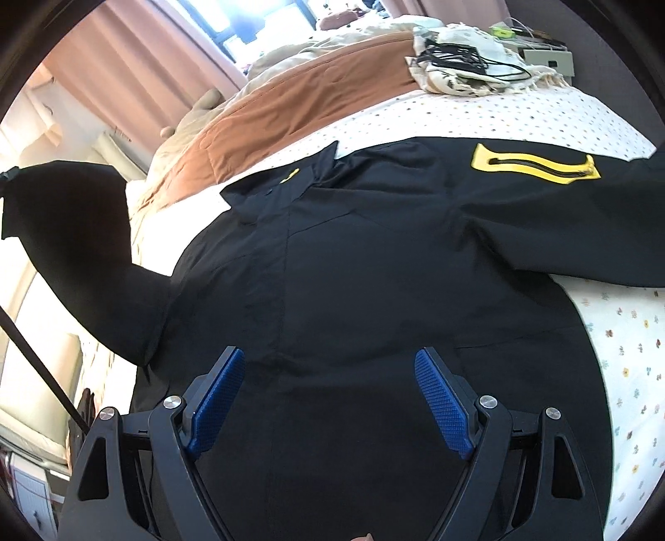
In the comparison between the point at (512,272) and the point at (434,467), the closer to the camera is the point at (434,467).
In the comparison between the point at (508,317) and the point at (417,312), the closer to the camera is the point at (508,317).
In the comparison between the point at (515,130) and the point at (252,145), the closer to the camera is the point at (515,130).
